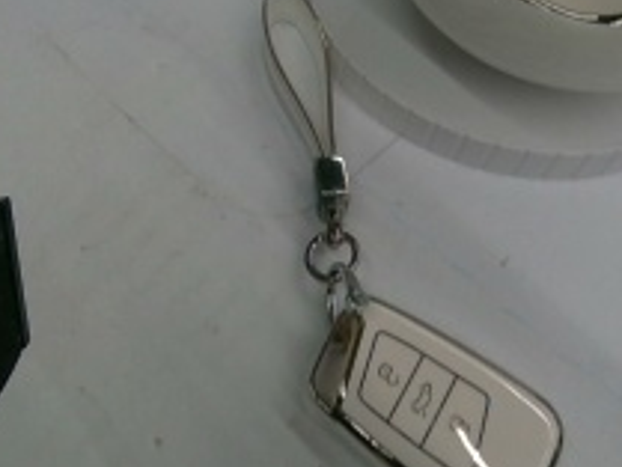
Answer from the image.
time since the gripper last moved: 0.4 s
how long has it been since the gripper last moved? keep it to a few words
0.4 s
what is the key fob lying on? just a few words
on a white surface
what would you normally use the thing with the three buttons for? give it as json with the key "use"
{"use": "locking and unlocking a car"}
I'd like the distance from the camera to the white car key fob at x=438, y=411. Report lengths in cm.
17.2 centimetres
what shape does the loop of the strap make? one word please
teardrop
